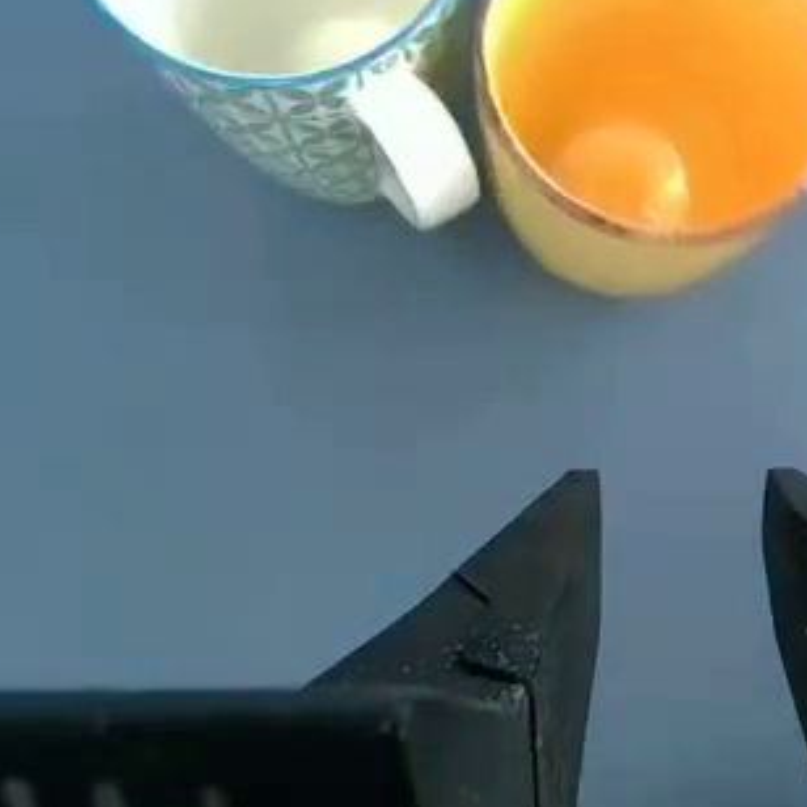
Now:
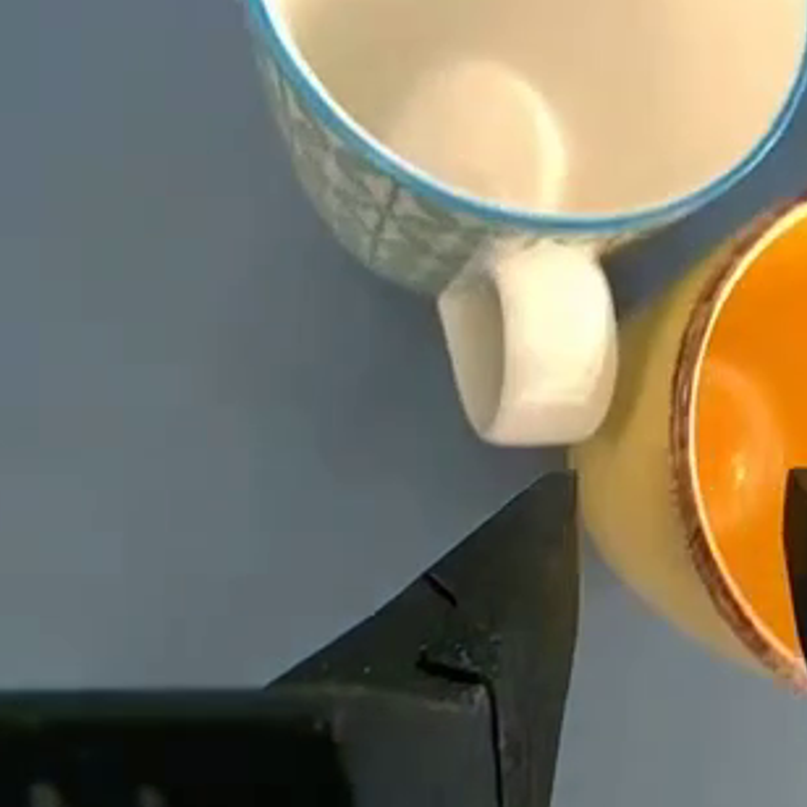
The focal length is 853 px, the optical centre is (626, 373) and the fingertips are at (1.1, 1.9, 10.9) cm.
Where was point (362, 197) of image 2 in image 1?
[261, 119]
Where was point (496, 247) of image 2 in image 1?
[348, 99]
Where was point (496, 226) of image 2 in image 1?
[335, 82]
